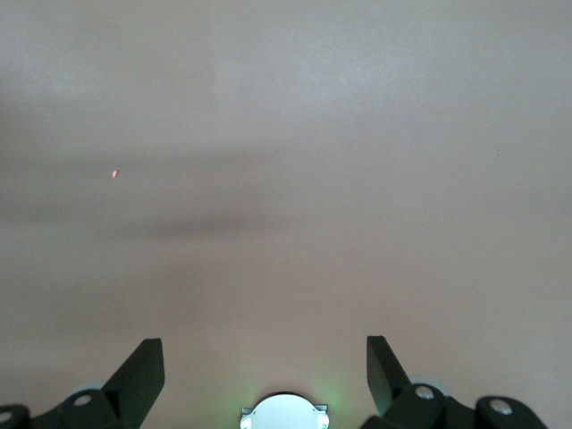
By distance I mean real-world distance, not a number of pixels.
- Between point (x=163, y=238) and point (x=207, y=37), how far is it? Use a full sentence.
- Measured point to point, point (x=207, y=37) and point (x=163, y=238) are 13.3 inches apart.
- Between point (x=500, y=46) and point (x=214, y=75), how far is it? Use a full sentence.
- Measured point to point, point (x=214, y=75) and point (x=500, y=46) are 17.5 inches apart.
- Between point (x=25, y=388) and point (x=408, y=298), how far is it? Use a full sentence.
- Measured point to point, point (x=408, y=298) and point (x=25, y=388) are 31.4 inches apart.
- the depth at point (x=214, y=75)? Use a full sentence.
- Point (x=214, y=75) appears at a camera distance of 21.1 inches.
